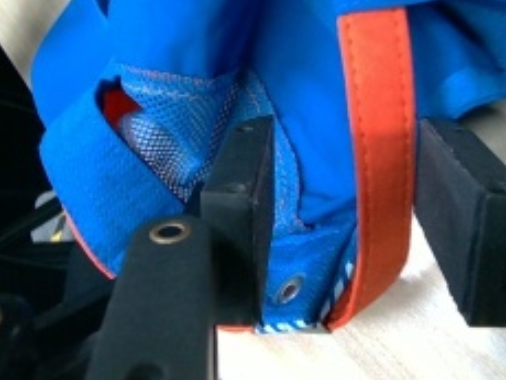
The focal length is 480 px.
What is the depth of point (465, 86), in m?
0.106
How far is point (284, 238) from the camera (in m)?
0.135
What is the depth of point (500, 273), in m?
0.072
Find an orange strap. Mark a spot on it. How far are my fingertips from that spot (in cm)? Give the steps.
Where the fingertips would meet: at (342, 161), depth ≈ 11.2 cm
Orange strap: at (379, 135), depth ≈ 8.9 cm
Ahead = object depth - fingertip depth = 8.9 - 11.2 = -2.3 cm
Right of the fingertips ≈ 0.5 cm
Down from the fingertips ≈ -0.7 cm
Distance = sqrt(ahead^2 + right^2 + down^2) = sqrt((-2.3)^2 + 0.5^2 + (-0.7)^2) = 2.5 cm
